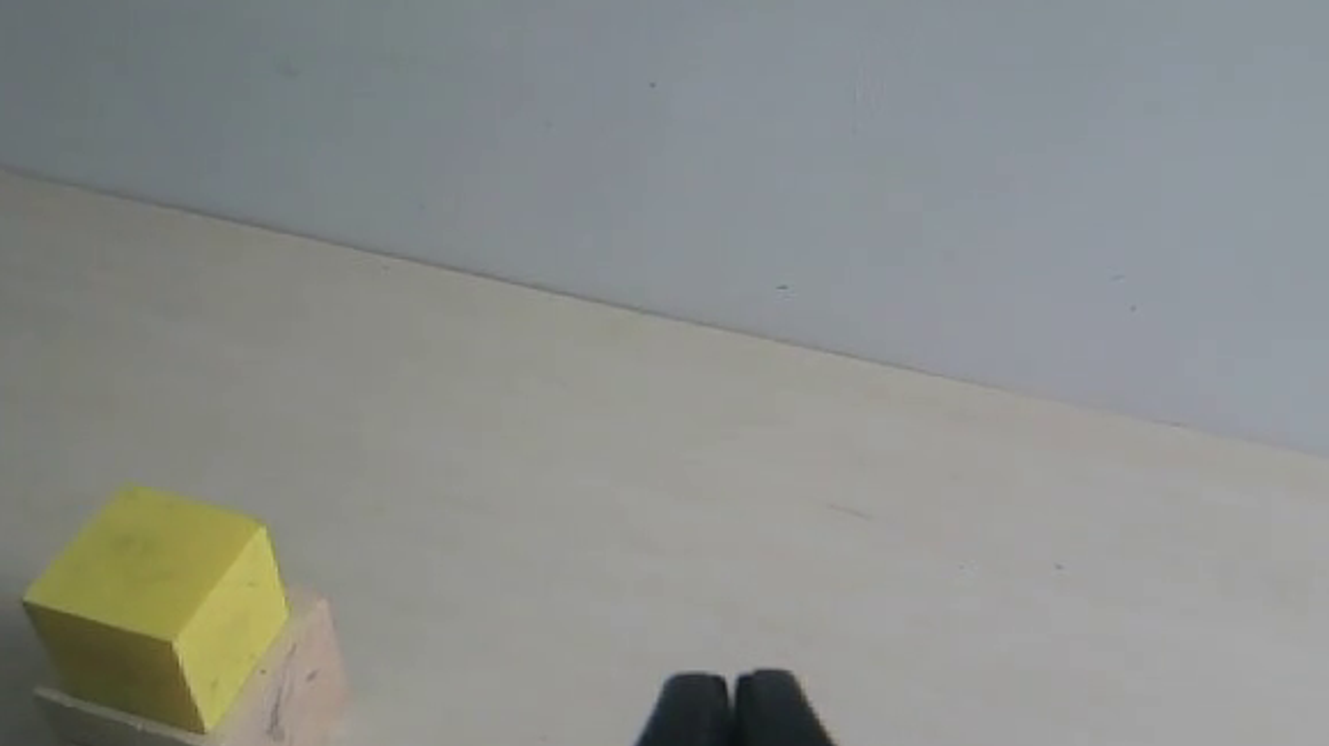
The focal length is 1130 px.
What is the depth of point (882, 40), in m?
0.612
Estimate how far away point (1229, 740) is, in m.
0.563
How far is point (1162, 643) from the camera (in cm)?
60.2
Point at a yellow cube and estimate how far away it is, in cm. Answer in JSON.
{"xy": [157, 611], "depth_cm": 40.4}
